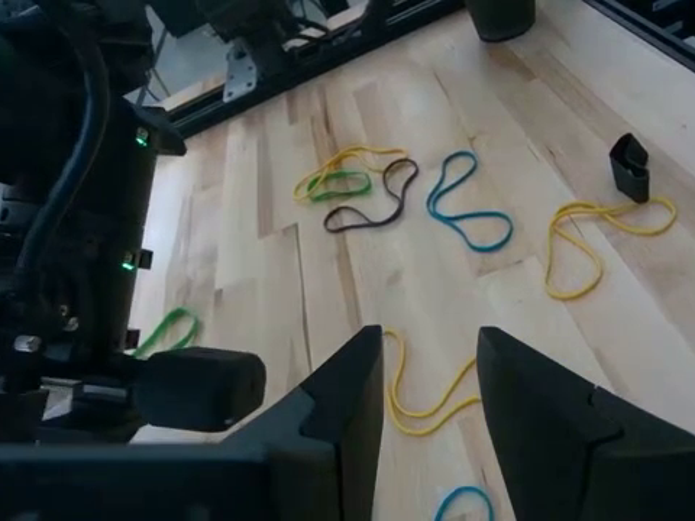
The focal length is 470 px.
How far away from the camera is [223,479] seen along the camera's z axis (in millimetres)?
36

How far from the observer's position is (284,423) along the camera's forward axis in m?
0.064

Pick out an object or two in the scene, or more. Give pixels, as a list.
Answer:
- yellow band (422,413)

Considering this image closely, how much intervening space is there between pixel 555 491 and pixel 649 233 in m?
0.282

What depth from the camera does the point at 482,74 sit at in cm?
48.1

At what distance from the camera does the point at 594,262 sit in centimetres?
29.2

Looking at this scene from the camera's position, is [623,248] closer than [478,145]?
Yes

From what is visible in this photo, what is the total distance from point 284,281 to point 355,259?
0.066m

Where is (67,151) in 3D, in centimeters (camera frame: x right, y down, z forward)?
(-11.1, -4.4, 19.7)

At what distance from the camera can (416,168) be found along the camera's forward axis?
0.429m

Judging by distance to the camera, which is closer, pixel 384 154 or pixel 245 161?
pixel 384 154

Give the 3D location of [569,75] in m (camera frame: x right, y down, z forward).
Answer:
(0.208, -0.173, 0.421)

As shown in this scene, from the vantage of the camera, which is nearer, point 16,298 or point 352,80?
point 16,298

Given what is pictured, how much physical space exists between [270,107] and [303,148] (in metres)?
0.136

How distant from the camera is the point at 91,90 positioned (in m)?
0.191

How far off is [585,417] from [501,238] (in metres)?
0.289

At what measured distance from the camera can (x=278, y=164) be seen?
53.1 centimetres

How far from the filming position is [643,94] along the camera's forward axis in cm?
36.6
